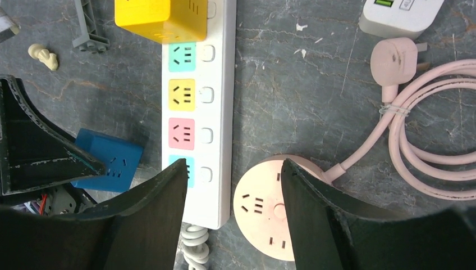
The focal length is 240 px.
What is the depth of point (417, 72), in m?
0.203
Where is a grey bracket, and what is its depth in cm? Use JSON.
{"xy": [91, 42], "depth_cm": 31.2}
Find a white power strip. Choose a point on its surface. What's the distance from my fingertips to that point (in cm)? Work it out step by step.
Where the fingertips would meet: pixel (234, 163), depth ≈ 15.0 cm
White power strip: pixel (197, 62), depth ≈ 25.0 cm
Forward = object depth − fingertip depth = 25.0 − 15.0 = 10.0 cm
Right of the fingertips ≈ -3.9 cm
Down from the fingertips ≈ -9.3 cm
Straight-line distance = √(forward² + right² + down²) = √(10.0² + (-3.9)² + (-9.3)²) = 14.2 cm
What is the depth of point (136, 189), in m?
0.094
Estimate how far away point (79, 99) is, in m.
0.369
